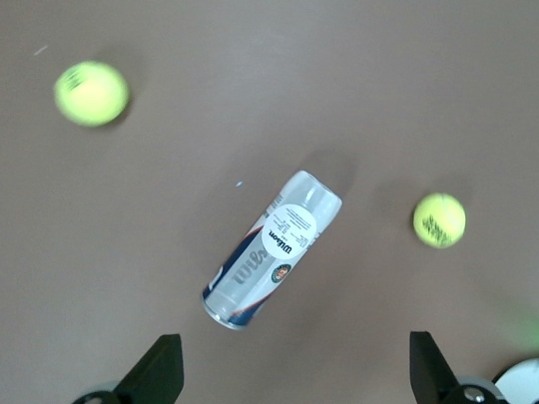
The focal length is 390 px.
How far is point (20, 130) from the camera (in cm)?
47.2
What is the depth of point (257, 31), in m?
0.485
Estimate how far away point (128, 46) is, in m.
0.470
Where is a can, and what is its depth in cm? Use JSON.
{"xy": [272, 248], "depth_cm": 46.9}
